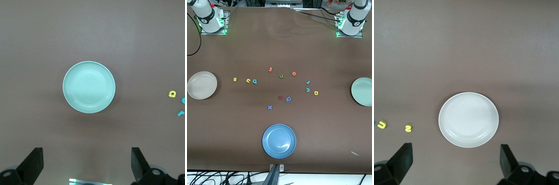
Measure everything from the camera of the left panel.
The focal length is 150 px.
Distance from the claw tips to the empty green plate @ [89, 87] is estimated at 17in.
